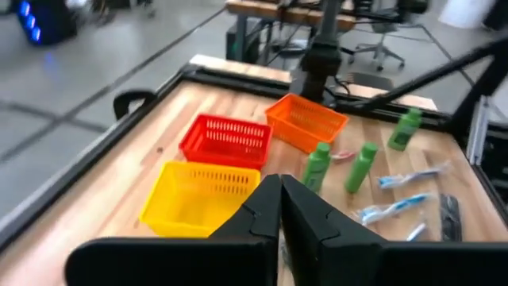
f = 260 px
How should I move — left/right, up/down — so the gripper aims at the yellow basket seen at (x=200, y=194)? Answer in a sentence.

The move is 0.103 m to the left and 0.167 m down.

How much left-right adjustment before the fingers are lined up with the stubby green bottle seen at (x=318, y=163)? Tell me briefly.

0.091 m to the right.

Along the tool's pointing axis, how far past the tip is the yellow basket? Answer in a sentence.

That'd be 0.279 m.

I need the approach-axis distance from the fingertips to the stubby green bottle seen at (x=318, y=163). Tell me briefly.

0.286 m forward.

